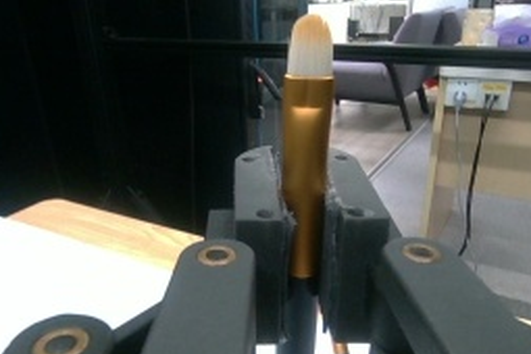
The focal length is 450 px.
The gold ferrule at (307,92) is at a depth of 3.7 in.
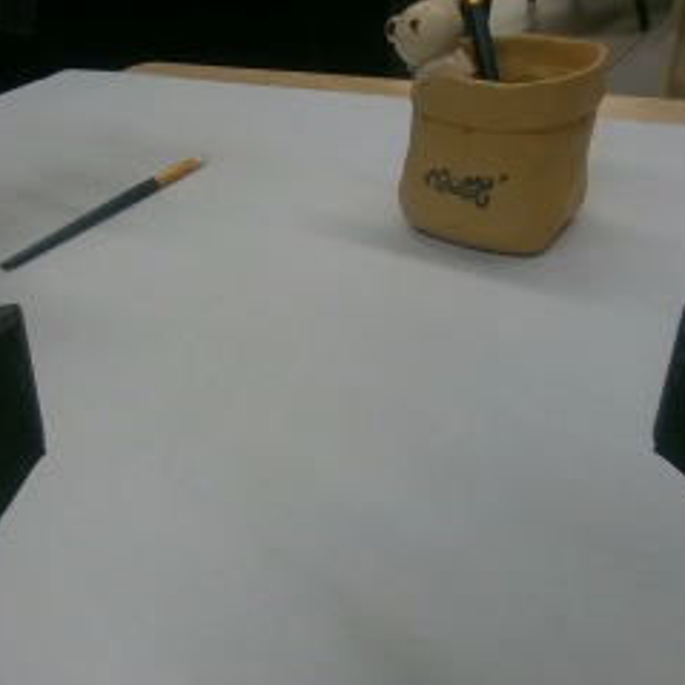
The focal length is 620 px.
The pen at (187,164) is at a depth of 16.1 in.
